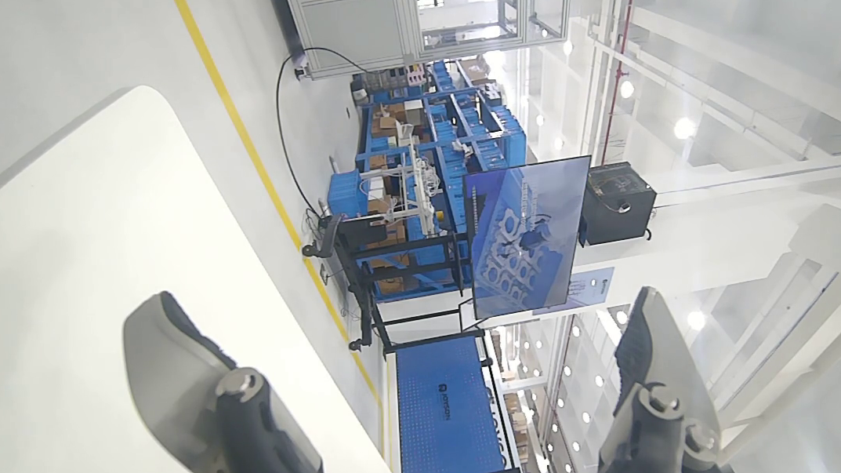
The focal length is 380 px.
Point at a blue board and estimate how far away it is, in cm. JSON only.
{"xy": [444, 413], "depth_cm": 369.8}
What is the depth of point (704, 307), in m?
4.73
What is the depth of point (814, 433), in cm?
401.1
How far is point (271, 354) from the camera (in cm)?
41.8
